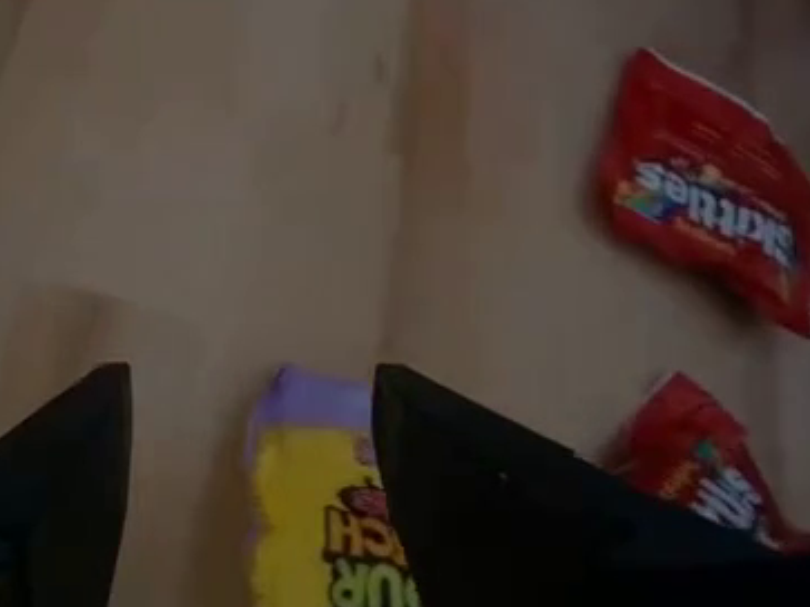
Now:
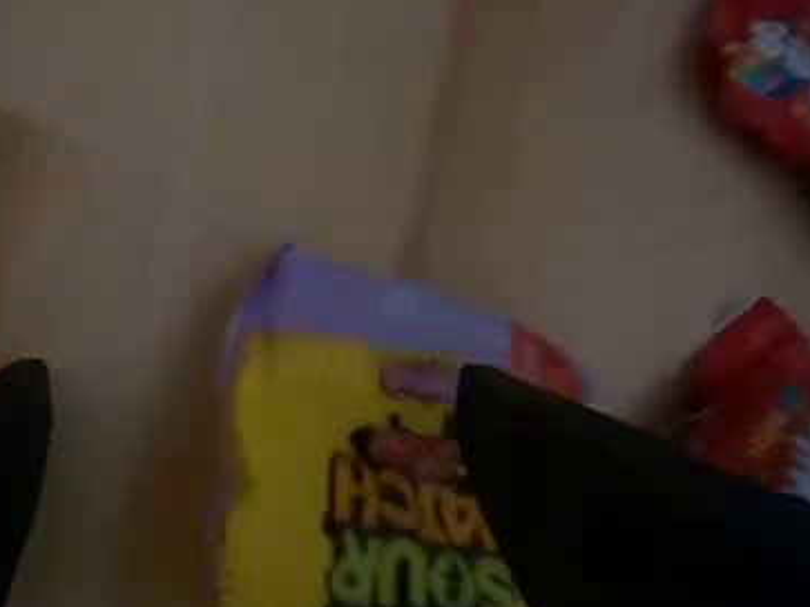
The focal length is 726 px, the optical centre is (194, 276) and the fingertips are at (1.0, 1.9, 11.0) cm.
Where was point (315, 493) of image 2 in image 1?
[316, 533]
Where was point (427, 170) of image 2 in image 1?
[389, 301]
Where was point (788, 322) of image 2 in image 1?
[701, 391]
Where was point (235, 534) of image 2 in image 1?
[261, 560]
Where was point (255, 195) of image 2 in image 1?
[264, 332]
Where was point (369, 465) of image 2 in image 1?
[354, 514]
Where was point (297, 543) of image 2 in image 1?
[305, 567]
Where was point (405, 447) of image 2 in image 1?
[378, 501]
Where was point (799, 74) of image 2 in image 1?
[676, 200]
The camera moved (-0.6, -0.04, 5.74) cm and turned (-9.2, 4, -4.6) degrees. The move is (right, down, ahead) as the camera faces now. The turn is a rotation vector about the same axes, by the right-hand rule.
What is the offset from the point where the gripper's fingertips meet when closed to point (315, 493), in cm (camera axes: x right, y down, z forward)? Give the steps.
Match in image 1: (316, 533)
Lens distortion: small
Without the rotation = (316, 533) rotated by (9.2, -4, 4.6) degrees = (245, 413)
Shift in y = 413 − 493 = -80 px
Pixels from centre = 413 − 276 = 137 px
Depth = (focal length × move down − pixels from centre × move ahead) ÷ shift = (726 × (-0.04) − 137 × 5.74) ÷ (-80) = (-29.04 − 786.38) ÷ (-80) = -815.42 ÷ (-80) = 10.2 cm
Right of the camera = (x − centre x) × depth ÷ focal length = (315 − 194) × 10.2 ÷ 726 = 1.7 cm
Down from the camera = (y − centre y) × depth ÷ focal length = (493 − 276) × 10.2 ÷ 726 = 3.0 cm
Offset = (right, down, depth) − fingertips = (1.7, 3.0, 10.2) − (1.0, 1.9, 11.0) = (0.7, 1.1, -0.8) cm
Between the fingers? yes
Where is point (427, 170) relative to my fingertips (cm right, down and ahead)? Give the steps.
Match in image 1: (389, 301)
Lens distortion: small
Without the rotation = (389, 301) rotated by (9.2, -4, 4.6) degrees = (339, 198)
Shift in x = 339 − 427 = -88 px
Pixels from centre = 339 − 194 = 145 px
Depth = (focal length × move right − pixels from centre × move ahead) ÷ shift = (726 × (-0.6) − 145 × 5.74) ÷ (-88) = (-435.6 − 832.3) ÷ (-88) = -1267.9 ÷ (-88) = 14.4 cm
Right of the camera = (x − centre x) × depth ÷ focal length = (427 − 194) × 14.4 ÷ 726 = 4.6 cm
Down from the camera = (y − centre y) × depth ÷ focal length = (170 − 276) × 14.4 ÷ 726 = -2.1 cm
Offset = (right, down, depth) − fingertips = (4.6, -2.1, 14.4) − (1.0, 1.9, 11.0) = (3.6, -4.0, 3.4) cm
Between the fingers? no
